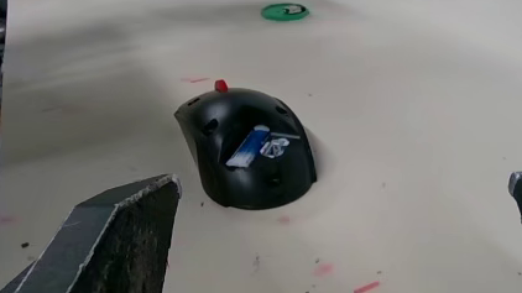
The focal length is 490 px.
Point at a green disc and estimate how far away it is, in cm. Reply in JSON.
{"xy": [281, 12], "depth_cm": 49.9}
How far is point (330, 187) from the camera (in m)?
0.26
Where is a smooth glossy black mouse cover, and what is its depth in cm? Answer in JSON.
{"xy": [218, 121], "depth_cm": 25.1}
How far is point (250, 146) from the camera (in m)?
0.24
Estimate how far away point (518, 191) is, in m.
0.10
